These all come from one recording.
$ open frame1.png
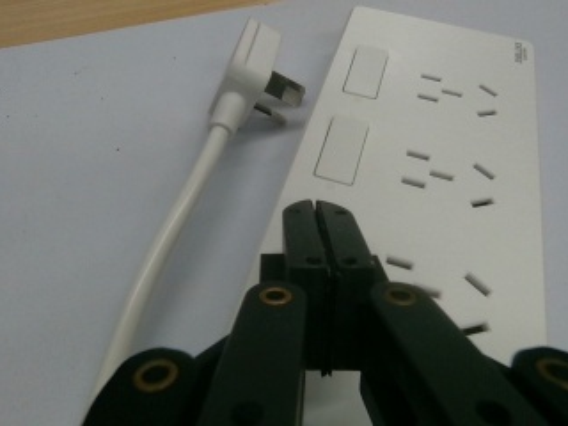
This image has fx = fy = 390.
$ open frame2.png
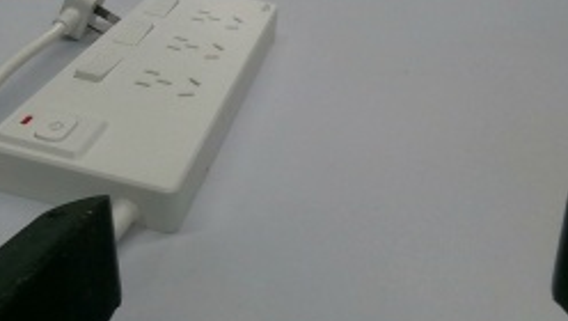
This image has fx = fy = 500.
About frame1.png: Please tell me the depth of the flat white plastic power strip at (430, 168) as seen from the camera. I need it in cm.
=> 13.7 centimetres
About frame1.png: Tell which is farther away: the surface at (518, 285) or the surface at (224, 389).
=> the surface at (518, 285)
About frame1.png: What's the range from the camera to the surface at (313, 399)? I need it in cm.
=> 8.4 centimetres
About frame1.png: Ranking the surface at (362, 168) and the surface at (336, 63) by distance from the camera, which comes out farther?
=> the surface at (336, 63)
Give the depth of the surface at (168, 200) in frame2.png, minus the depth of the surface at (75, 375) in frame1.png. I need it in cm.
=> 8.6 centimetres
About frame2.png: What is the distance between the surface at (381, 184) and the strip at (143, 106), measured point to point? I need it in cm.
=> 12.8 centimetres
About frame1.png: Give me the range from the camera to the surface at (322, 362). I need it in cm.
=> 7.8 centimetres
